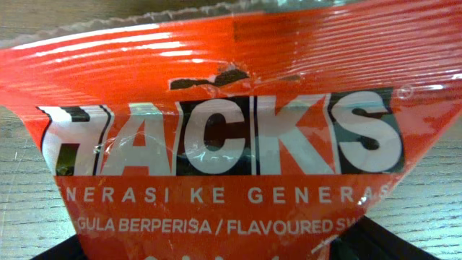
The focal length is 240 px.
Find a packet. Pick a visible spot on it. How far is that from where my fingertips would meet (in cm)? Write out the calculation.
Where the fingertips would meet: pixel (228, 215), depth ≈ 9.5 cm
Packet: pixel (232, 121), depth ≈ 8.7 cm
Forward = object depth − fingertip depth = 8.7 − 9.5 = -0.8 cm
Right of the fingertips ≈ 0.1 cm
Down from the fingertips ≈ -3.8 cm
Total distance = √(forward² + right² + down²) = √((-0.8)² + 0.1² + (-3.8)²) = 3.9 cm
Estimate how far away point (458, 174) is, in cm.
10.3
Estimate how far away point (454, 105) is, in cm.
9.6
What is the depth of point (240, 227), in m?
0.07
